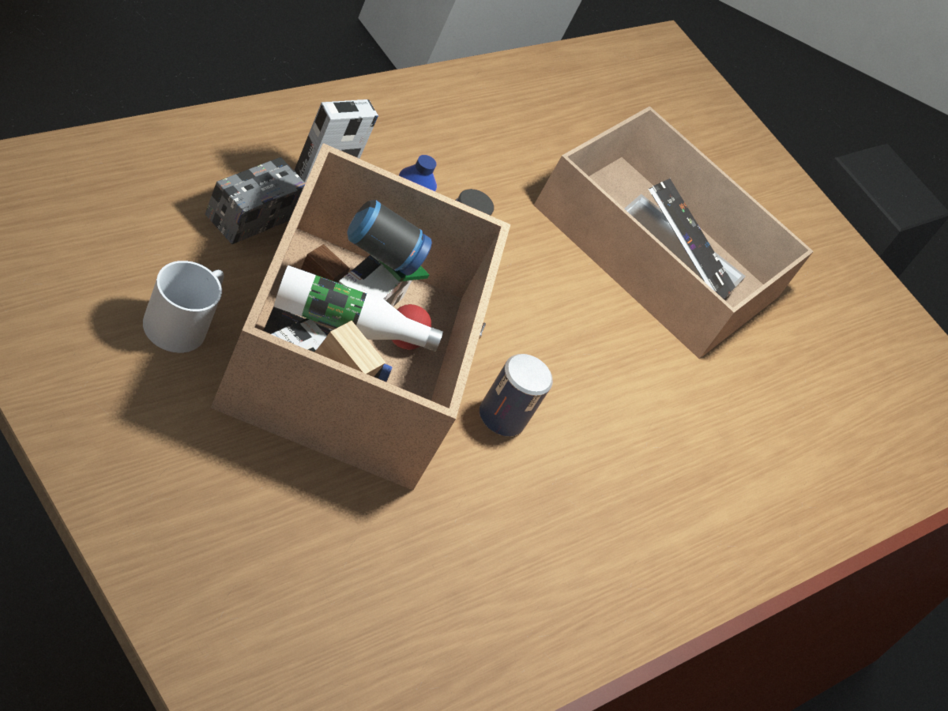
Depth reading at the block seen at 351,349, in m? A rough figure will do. 2.1 m
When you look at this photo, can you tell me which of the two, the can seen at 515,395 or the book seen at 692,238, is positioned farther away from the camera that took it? The book
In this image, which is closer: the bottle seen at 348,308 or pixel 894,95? The bottle seen at 348,308
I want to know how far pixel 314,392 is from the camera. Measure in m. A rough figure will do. 2.1 m
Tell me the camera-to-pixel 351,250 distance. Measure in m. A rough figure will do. 2.5 m
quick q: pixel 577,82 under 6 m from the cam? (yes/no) Yes
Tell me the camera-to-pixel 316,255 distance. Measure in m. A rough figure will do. 2.4 m
